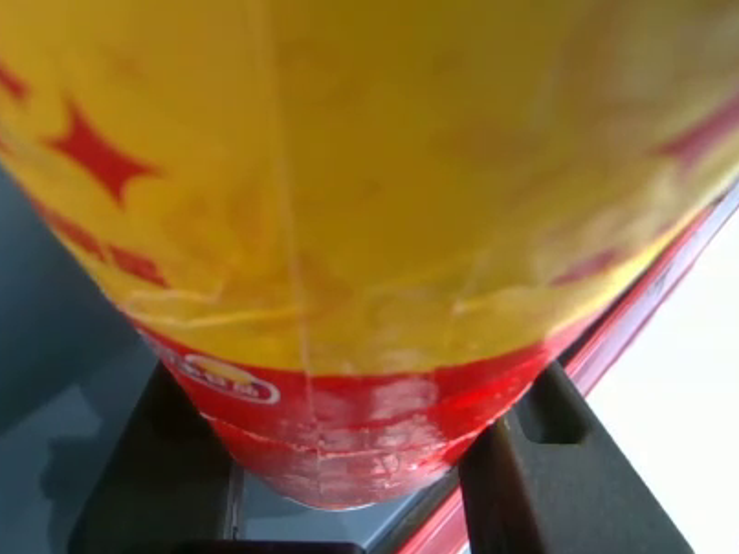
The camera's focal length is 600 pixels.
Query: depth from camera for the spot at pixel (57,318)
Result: 261 mm
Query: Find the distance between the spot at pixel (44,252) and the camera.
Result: 281 mm
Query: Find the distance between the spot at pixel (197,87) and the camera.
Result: 34 mm
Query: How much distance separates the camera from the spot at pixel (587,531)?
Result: 72 mm
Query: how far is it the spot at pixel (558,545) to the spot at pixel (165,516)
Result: 46 mm
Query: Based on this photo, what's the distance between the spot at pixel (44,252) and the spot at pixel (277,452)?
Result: 259 mm
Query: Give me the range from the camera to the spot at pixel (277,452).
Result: 73 mm
